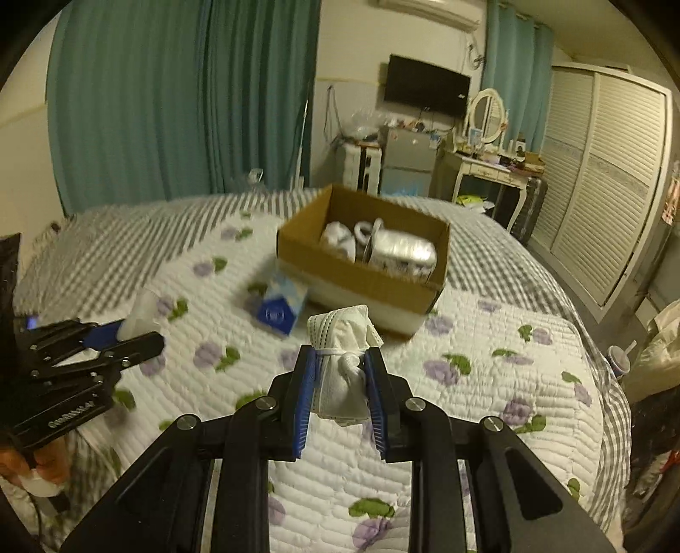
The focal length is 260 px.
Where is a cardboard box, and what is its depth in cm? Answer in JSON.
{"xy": [400, 304], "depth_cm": 30.6}
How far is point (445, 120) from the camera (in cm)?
172.5
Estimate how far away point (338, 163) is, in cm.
176.6
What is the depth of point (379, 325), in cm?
34.0
